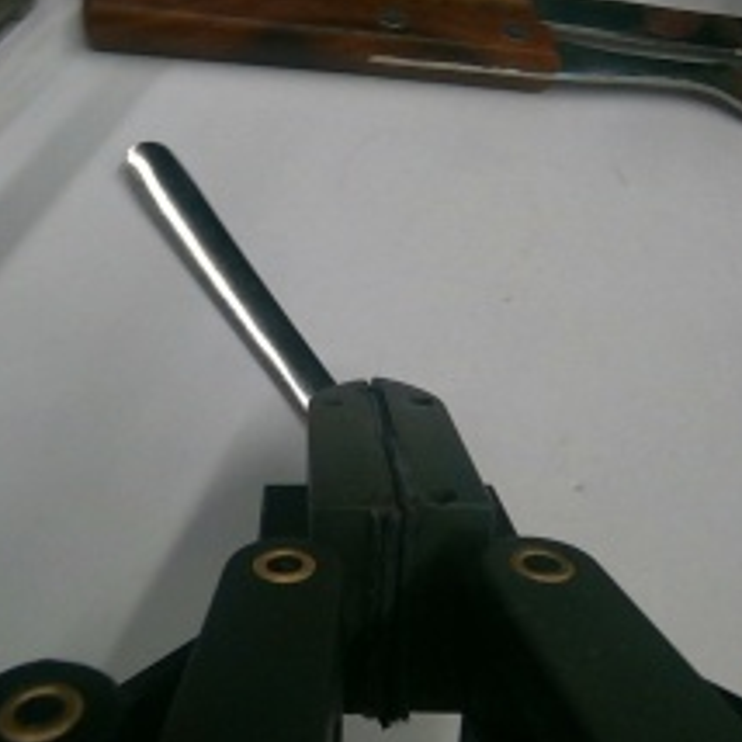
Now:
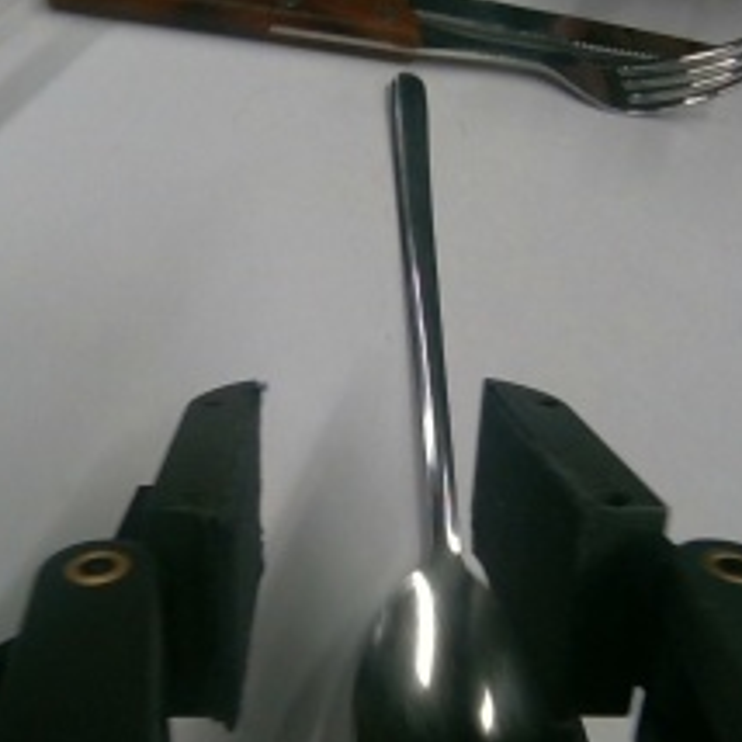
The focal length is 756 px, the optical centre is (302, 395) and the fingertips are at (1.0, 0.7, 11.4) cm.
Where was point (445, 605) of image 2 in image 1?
out of view
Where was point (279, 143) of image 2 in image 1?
[399, 214]
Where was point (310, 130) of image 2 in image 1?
[435, 191]
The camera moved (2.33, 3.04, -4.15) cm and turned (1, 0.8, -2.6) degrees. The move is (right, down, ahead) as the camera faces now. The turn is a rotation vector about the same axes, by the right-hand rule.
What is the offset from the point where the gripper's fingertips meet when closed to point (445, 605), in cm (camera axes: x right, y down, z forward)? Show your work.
In image 1: out of view, so can't triangulate
Estimated depth ≈ 10.6 cm
Right of the camera = (x - centre x) × depth / focal length = (445 - 302) × 10.6 / 756 = 2.0 cm
Down from the camera = (y - centre y) × depth / focal length = (605 - 395) × 10.6 / 756 = 2.9 cm
From the fingertips = (right, down, depth) - fingertips = (2.0, 2.9, 10.6) - (1.0, 0.7, 11.4) = (1.0, 2.2, -0.8) cm
Between the fingers? no
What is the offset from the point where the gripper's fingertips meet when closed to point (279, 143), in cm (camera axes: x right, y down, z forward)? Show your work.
In image 1: (399, 214)
Lens distortion: small
With the camera's turn undone = (399, 214) rotated by (-1, -0.8, 2.6) degrees = (396, 233)
Disparity in x = 396 - 279 = 117 px
Pixels from centre = 396 - 302 = 94 px
Depth = (focal length × move right - pixels from centre × move ahead) / disparity = (756 × 2.33 - 94 × (-4.15)) / 117 = (1761.48 - (-390.1)) / 117 = 2151.58 / 117 = 18.4 cm
Right of the camera = (x - centre x) × depth / focal length = (279 - 302) × 18.4 / 756 = -0.6 cm
Down from the camera = (y - centre y) × depth / focal length = (143 - 395) × 18.4 / 756 = -6.1 cm
From the fingertips = (right, down, depth) - fingertips = (-0.6, -6.1, 18.4) - (1.0, 0.7, 11.4) = (-1.6, -6.8, 7.0) cm
Between the fingers? no
